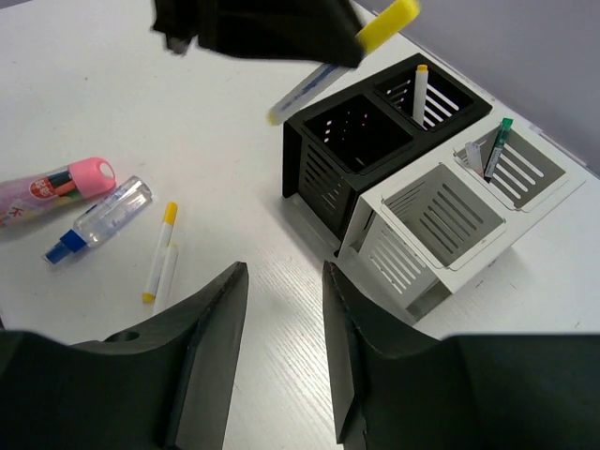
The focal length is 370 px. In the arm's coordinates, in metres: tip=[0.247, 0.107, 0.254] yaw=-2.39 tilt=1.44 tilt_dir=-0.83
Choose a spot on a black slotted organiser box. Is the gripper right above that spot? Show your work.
Black slotted organiser box: at (323, 164)
Spot straight below the gripper: (278, 378)
Gap right in the picture ≈ 0.035 m
Gap up in the picture ≈ 0.170 m
Picture right, in the arm's axes = (cos(yaw), sin(yaw)) = (cos(-2.39), sin(-2.39)) = (-0.731, -0.683)
Picture up, in the arm's axes = (-sin(yaw), cos(yaw)) = (0.683, -0.731)
Move = gap right × picture right + gap up × picture up = 0.035 × (-0.731, -0.683) + 0.170 × (0.683, -0.731) = (0.091, -0.148) m
Target = tip + move = (0.247, 0.107) + (0.091, -0.148) = (0.338, -0.041) m
Length of the move = √(0.091² + (-0.148)²) = 0.174 m
Lined up (within 0.02 m)? 0.174 ≥ 0.02, so no
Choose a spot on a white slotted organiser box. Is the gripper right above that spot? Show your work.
White slotted organiser box: at (398, 247)
Spot straight below the gripper: (278, 378)
Gap right in the picture ≈ 0.100 m
Gap up in the picture ≈ 0.093 m
Picture right, in the arm's axes = (cos(yaw), sin(yaw)) = (cos(-2.39), sin(-2.39)) = (-0.731, -0.683)
Picture up, in the arm's axes = (-sin(yaw), cos(yaw)) = (0.683, -0.731)
Move = gap right × picture right + gap up × picture up = 0.100 × (-0.731, -0.683) + 0.093 × (0.683, -0.731) = (-0.010, -0.136) m
Target = tip + move = (0.247, 0.107) + (-0.010, -0.136) = (0.237, -0.029) m
Length of the move = √((-0.010)² + (-0.136)²) = 0.136 m
Lined up (within 0.02 m)? 0.136 ≥ 0.02, so no
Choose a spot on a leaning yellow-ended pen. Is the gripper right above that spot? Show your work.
Leaning yellow-ended pen: at (421, 89)
Spot straight below the gripper: (278, 378)
Gap right in the picture ≈ 0.147 m
Gap up in the picture ≈ 0.284 m
Picture right, in the arm's axes = (cos(yaw), sin(yaw)) = (cos(-2.39), sin(-2.39)) = (-0.731, -0.683)
Picture up, in the arm's axes = (-sin(yaw), cos(yaw)) = (0.683, -0.731)
Move = gap right × picture right + gap up × picture up = 0.147 × (-0.731, -0.683) + 0.284 × (0.683, -0.731) = (0.087, -0.308) m
Target = tip + move = (0.247, 0.107) + (0.087, -0.308) = (0.334, -0.201) m
Length of the move = √(0.087² + (-0.308)²) = 0.320 m
Lined up (within 0.02 m)? 0.320 ≥ 0.02, so no
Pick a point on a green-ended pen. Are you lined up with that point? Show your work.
Green-ended pen: at (497, 144)
Spot straight below the gripper: (278, 378)
Gap right in the picture ≈ 0.208 m
Gap up in the picture ≈ 0.199 m
Picture right, in the arm's axes = (cos(yaw), sin(yaw)) = (cos(-2.39), sin(-2.39)) = (-0.731, -0.683)
Picture up, in the arm's axes = (-sin(yaw), cos(yaw)) = (0.683, -0.731)
Move = gap right × picture right + gap up × picture up = 0.208 × (-0.731, -0.683) + 0.199 × (0.683, -0.731) = (-0.016, -0.288) m
Target = tip + move = (0.247, 0.107) + (-0.016, -0.288) = (0.231, -0.181) m
Length of the move = √((-0.016)² + (-0.288)²) = 0.288 m
Lined up (within 0.02 m)? 0.288 ≥ 0.02, so no
